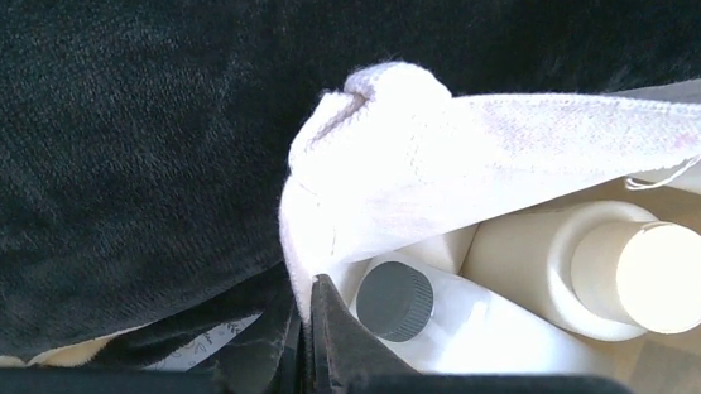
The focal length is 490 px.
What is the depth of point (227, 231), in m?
0.18
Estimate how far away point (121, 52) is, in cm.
12.4
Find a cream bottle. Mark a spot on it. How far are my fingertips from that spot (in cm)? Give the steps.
Where the fingertips would meet: pixel (303, 284), depth ≈ 14.9 cm
Cream bottle: pixel (610, 273), depth ≈ 20.3 cm
Forward = object depth − fingertip depth = 20.3 − 14.9 = 5.4 cm
Right of the fingertips ≈ 12.7 cm
Down from the fingertips ≈ 0.2 cm
Straight-line distance = √(forward² + right² + down²) = √(5.4² + 12.7² + 0.2²) = 13.8 cm
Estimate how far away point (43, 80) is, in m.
0.12
